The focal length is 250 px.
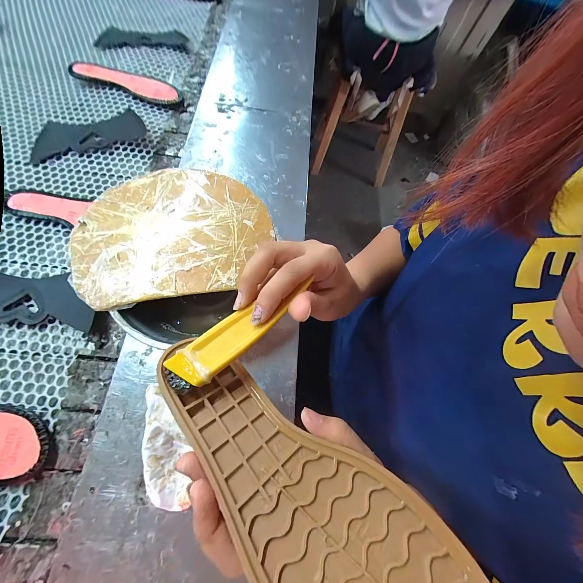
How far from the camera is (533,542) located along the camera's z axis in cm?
16.1

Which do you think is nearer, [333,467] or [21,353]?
[333,467]

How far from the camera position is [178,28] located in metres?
0.615

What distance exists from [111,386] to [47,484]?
0.125 meters

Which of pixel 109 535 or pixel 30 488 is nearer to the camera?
pixel 109 535

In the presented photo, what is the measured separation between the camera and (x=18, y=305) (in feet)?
1.154

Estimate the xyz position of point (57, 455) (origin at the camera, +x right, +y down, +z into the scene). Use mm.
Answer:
(-284, 199, 302)

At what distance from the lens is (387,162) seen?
157.9 cm

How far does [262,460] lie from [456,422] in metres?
0.164

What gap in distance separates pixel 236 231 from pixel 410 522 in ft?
1.037

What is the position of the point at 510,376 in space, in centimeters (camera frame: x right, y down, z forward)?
(15.5, 6.0, 17.6)

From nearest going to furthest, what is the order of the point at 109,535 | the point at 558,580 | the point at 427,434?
the point at 558,580, the point at 427,434, the point at 109,535

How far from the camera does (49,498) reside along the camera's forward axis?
0.288 m

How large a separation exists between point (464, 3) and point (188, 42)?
1548mm

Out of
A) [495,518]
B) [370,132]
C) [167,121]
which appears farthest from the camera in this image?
[370,132]

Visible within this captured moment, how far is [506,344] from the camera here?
0.182m

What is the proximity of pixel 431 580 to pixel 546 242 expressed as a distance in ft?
0.703

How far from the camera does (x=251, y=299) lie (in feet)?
0.614

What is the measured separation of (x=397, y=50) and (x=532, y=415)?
1422mm

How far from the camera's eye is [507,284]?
19.2cm

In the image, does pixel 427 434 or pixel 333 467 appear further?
pixel 427 434

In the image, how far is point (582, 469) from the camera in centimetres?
14.5

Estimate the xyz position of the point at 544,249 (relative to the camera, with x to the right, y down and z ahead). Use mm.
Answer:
(177, -30, 174)
